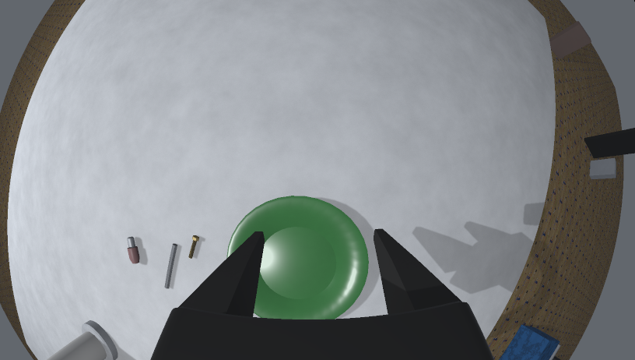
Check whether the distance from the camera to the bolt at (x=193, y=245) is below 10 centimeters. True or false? False.
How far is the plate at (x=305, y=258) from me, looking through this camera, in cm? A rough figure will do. Estimated at 24 centimeters.
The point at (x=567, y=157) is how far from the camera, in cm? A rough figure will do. Somewhere near 103 centimeters.
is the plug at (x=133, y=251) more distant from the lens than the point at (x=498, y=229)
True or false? False.
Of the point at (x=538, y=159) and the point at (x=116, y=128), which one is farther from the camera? I think the point at (x=538, y=159).
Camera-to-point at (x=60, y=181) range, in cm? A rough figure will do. I'd say 22 centimeters.
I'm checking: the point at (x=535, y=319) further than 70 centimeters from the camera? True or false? True.
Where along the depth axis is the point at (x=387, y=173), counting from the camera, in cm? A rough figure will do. About 25 centimeters from the camera.
